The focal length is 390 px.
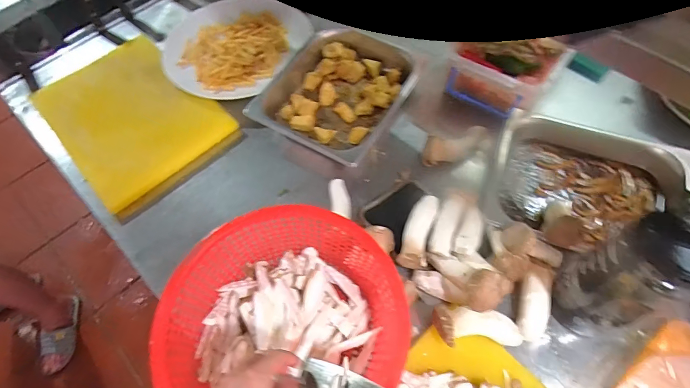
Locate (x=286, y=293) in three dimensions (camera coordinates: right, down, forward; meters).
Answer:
(-0.093, 0.158, 0.617)

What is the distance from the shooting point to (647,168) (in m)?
0.712

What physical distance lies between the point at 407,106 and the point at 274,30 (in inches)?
15.10

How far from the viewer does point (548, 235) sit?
61.4cm

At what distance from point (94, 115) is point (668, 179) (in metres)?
1.114

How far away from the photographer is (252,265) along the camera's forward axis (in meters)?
0.656

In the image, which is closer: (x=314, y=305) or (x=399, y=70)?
(x=314, y=305)

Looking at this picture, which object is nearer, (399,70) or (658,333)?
(658,333)

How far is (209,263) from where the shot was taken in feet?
1.993

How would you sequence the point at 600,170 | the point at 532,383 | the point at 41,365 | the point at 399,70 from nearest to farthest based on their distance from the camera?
the point at 532,383
the point at 600,170
the point at 399,70
the point at 41,365

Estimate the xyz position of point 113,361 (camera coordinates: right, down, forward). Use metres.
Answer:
(-0.839, 0.607, 1.404)

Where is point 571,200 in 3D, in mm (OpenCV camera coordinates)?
(412, 12, 702)

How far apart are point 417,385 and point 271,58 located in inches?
28.93

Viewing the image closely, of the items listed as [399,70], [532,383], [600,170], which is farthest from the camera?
[399,70]

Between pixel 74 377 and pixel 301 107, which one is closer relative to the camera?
pixel 301 107

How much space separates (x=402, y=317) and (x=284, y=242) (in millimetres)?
246

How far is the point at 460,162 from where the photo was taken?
77.5 centimetres

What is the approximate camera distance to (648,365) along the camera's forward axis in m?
0.525

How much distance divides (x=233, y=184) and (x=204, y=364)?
0.336m

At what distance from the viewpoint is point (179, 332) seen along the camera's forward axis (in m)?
0.569

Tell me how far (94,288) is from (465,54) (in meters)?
1.726

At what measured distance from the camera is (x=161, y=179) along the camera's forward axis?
81.7 centimetres

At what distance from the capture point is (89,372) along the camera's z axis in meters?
1.372
